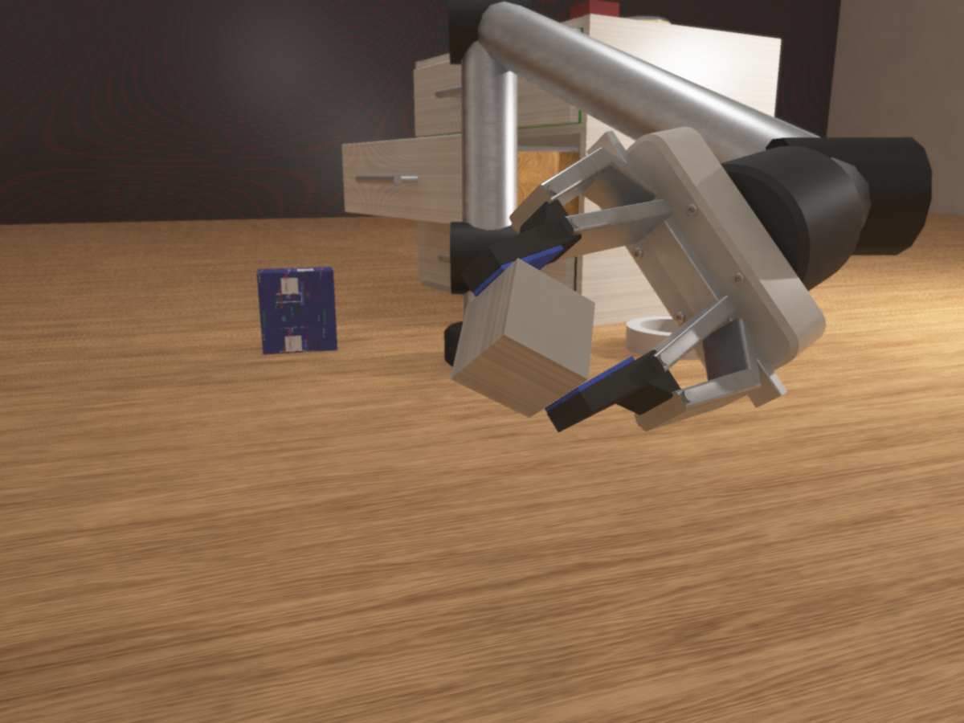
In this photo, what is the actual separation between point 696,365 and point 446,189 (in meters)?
0.344

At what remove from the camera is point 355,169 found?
1063mm

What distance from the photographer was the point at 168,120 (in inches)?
108.83

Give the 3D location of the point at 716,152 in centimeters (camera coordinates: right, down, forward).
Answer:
(14.9, -13.3, 47.1)

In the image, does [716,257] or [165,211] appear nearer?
[716,257]

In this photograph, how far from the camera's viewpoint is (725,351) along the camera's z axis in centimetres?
30.2

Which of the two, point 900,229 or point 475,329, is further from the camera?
point 900,229

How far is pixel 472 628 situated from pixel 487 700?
0.043m

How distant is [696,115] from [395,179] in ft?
1.531

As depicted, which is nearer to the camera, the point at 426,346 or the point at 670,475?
the point at 670,475

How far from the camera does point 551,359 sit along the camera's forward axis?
22.3 centimetres

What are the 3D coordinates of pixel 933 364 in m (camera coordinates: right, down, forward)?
(0.434, 0.003, 0.714)

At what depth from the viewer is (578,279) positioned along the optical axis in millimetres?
873

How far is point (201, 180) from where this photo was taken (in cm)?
284.8

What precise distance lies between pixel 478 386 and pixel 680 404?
0.237 feet

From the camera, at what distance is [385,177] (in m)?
0.899

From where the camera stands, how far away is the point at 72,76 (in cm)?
263.5

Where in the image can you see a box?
(297, 309)
